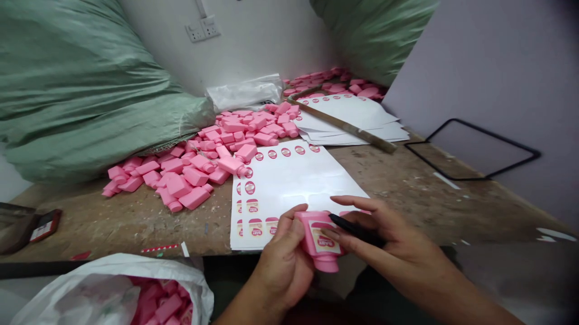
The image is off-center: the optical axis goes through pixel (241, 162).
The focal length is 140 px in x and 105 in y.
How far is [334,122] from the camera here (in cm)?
47.5

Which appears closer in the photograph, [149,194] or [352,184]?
[352,184]

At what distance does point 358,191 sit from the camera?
0.280 m

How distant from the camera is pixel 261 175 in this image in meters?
0.366

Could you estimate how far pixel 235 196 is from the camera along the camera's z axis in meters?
0.333

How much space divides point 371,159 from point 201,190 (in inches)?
17.56

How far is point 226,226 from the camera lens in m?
0.305

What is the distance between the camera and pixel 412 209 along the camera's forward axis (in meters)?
0.257

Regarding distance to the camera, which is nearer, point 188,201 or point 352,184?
point 352,184

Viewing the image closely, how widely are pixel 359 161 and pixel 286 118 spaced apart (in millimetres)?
316

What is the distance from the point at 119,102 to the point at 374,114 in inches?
35.14

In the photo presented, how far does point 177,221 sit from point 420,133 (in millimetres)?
700

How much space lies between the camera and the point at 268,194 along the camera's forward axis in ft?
1.037

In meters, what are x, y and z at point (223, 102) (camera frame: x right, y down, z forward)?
(-0.093, -0.410, 0.728)

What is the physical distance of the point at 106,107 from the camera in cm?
51.0

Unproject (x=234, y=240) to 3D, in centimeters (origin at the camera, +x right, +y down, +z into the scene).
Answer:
(-1.3, 19.0, 26.0)

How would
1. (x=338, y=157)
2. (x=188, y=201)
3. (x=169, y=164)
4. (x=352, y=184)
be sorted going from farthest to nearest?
(x=169, y=164) > (x=338, y=157) > (x=188, y=201) > (x=352, y=184)

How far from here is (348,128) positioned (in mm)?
437

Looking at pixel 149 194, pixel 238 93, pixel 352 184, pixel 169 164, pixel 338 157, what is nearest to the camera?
pixel 352 184

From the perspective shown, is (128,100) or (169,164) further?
(128,100)

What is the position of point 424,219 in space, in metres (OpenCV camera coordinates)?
(0.316, 0.130, 0.242)

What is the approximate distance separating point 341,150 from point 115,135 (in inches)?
27.49

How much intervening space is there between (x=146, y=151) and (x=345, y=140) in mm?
633
